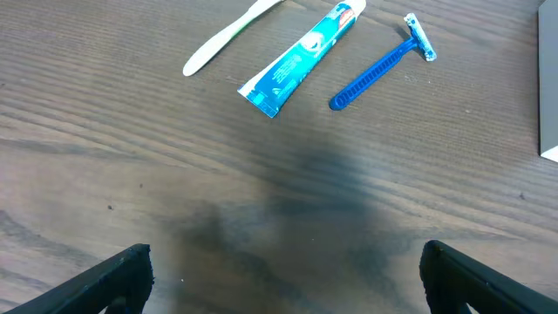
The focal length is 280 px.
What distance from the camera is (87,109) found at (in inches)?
7.87

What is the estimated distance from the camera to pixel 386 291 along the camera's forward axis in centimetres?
16.3

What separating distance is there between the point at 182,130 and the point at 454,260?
0.174 meters

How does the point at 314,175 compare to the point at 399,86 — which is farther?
the point at 399,86

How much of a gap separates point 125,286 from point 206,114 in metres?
0.142

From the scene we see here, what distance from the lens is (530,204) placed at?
7.64 inches

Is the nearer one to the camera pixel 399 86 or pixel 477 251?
pixel 477 251

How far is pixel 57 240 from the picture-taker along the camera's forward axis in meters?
0.161

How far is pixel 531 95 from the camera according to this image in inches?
9.39

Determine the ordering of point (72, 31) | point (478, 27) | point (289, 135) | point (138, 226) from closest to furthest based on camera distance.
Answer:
point (138, 226)
point (289, 135)
point (72, 31)
point (478, 27)

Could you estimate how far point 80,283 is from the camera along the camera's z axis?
6.6cm

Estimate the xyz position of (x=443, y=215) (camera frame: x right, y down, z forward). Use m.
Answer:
(0.107, 0.039, 0.186)

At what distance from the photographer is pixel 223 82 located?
219mm

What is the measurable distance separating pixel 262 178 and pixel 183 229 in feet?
0.190

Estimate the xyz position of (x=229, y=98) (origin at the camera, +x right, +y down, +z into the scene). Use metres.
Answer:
(-0.038, -0.044, 0.212)

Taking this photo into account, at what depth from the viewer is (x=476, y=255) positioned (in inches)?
6.94

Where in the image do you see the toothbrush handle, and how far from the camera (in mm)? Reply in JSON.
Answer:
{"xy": [227, 39], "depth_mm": 229}

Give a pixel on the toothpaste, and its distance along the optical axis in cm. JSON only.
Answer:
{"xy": [301, 57], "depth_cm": 21.6}

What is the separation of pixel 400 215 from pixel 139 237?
16.3cm
